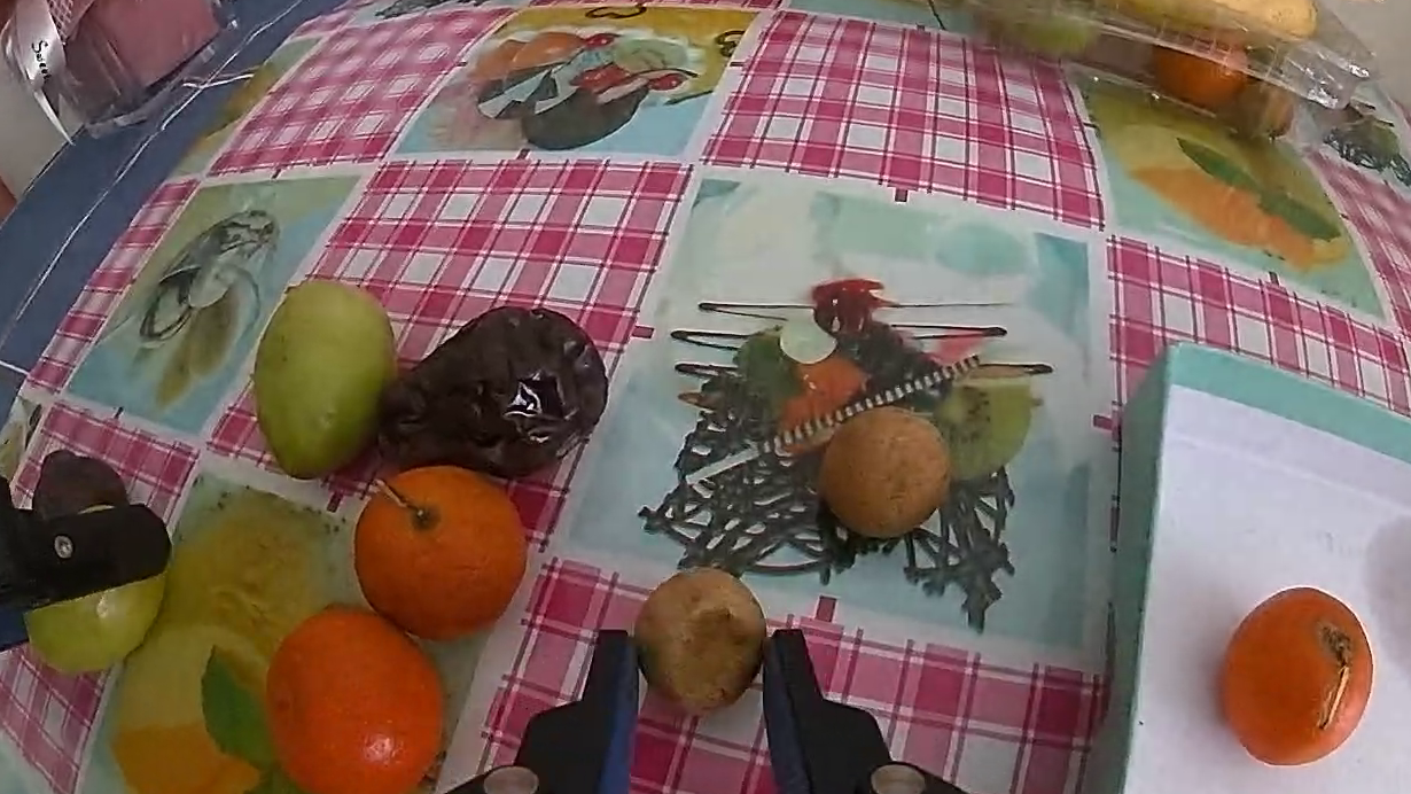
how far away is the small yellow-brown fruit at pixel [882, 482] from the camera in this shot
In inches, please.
5.2 inches
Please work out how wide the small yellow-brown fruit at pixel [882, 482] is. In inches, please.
1.1 inches
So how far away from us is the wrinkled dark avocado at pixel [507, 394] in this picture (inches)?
5.5 inches
